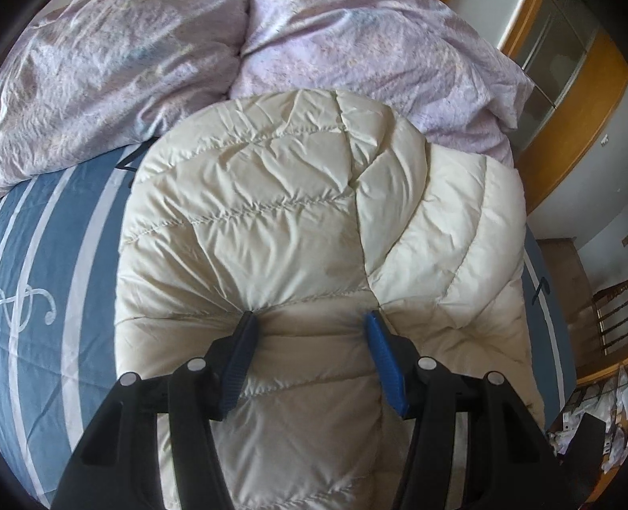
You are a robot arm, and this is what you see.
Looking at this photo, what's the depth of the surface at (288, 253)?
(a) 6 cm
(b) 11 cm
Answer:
(b)
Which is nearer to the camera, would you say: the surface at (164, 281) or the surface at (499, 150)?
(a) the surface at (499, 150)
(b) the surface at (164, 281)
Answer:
(b)
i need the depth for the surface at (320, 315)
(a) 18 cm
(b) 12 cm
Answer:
(b)
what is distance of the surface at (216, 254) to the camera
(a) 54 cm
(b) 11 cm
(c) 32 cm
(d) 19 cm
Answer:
(b)
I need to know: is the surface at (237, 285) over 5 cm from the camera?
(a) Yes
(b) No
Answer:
(a)
